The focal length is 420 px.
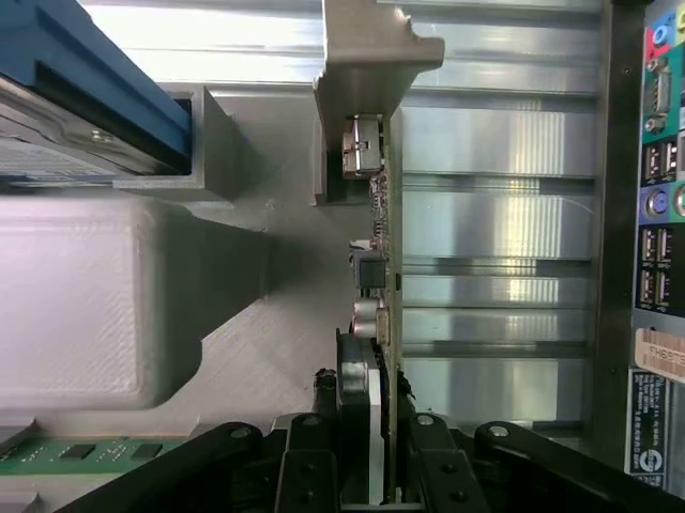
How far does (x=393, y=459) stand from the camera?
0.111 meters

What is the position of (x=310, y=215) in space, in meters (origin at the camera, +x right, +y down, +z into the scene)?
(-0.014, -0.021, 0.193)

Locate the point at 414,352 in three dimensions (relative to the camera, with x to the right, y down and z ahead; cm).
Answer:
(3.5, 4.4, 20.2)

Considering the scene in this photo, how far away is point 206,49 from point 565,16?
170 mm

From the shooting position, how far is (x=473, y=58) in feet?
0.646

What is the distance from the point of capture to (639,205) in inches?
7.20

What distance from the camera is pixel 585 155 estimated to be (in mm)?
199

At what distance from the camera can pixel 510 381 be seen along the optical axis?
0.666 feet

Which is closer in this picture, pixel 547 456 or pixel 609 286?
pixel 547 456

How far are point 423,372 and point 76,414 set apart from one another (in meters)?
0.162

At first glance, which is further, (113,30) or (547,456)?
(113,30)

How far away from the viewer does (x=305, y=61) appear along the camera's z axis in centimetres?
19.6

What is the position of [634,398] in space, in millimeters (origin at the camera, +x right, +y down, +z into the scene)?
(132, 62, 188)

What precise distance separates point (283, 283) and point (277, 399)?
54 mm

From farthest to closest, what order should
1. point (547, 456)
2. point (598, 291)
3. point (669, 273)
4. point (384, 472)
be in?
1. point (598, 291)
2. point (669, 273)
3. point (384, 472)
4. point (547, 456)

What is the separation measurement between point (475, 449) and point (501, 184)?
0.444ft

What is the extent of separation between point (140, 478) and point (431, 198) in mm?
161

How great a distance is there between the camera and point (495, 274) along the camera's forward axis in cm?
20.1

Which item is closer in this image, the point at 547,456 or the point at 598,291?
the point at 547,456

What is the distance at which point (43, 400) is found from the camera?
0.174ft

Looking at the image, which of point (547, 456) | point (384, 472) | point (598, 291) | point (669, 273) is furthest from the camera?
point (598, 291)

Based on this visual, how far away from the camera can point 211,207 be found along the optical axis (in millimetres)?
190

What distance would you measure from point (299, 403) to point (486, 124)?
158mm
